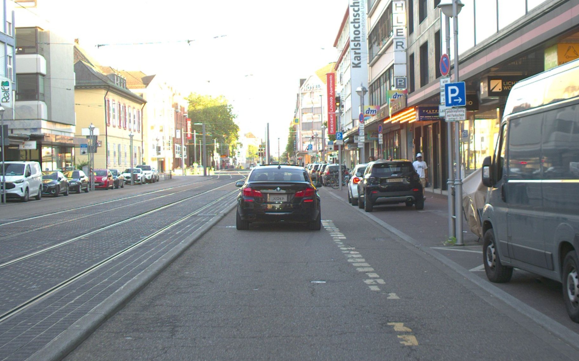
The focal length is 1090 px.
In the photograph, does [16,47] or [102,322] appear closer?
[102,322]

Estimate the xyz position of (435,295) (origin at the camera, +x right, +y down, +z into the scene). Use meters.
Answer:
(1.66, 1.30, 12.46)

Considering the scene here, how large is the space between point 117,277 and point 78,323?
13.4 ft

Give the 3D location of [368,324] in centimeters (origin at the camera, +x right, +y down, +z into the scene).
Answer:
(73, 133, 1011)

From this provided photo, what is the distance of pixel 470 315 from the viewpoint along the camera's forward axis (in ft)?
35.7

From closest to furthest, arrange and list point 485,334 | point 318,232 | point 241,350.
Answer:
1. point 241,350
2. point 485,334
3. point 318,232

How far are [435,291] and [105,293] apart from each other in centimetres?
383

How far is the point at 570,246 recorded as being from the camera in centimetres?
1013

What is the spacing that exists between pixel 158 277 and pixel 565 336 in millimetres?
5889

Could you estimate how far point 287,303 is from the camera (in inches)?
454

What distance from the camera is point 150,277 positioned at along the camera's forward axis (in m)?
13.6

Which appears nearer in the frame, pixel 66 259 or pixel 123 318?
pixel 123 318

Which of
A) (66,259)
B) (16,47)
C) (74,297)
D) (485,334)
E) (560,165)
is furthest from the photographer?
(16,47)

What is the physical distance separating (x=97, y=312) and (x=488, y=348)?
382 centimetres

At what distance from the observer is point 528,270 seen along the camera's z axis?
12202 mm

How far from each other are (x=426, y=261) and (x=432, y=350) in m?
7.73

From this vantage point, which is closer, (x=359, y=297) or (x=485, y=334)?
(x=485, y=334)

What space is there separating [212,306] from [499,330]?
3185 millimetres

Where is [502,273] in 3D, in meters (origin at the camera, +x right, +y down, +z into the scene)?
(2.62, 1.14, 13.43)

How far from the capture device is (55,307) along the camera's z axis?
11.0 m

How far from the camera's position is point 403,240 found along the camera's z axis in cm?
2136

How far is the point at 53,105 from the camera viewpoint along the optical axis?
7638 centimetres

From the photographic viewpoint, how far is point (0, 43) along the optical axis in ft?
207
